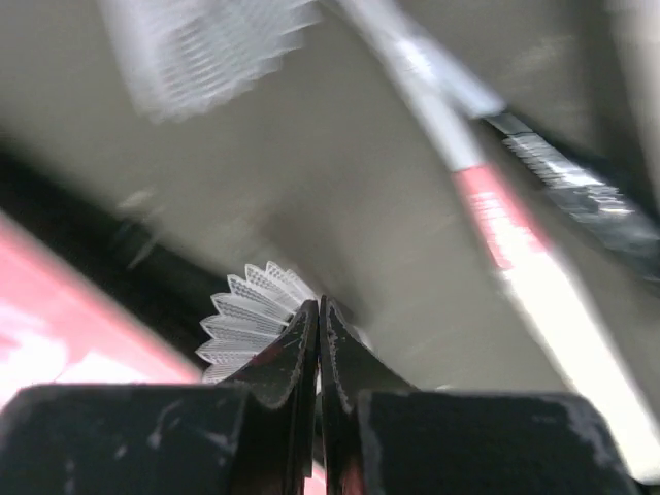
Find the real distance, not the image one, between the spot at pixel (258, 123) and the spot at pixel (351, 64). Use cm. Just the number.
4.5

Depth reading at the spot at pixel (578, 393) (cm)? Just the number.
21.8

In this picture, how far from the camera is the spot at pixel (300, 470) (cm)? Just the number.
6.1

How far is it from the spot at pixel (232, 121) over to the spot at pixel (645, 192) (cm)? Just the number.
16.3

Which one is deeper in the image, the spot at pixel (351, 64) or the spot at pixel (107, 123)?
spot at pixel (107, 123)

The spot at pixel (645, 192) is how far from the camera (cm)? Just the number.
14.8

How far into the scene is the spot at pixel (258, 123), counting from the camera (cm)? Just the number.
17.0

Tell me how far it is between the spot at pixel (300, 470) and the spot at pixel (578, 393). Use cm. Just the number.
21.4

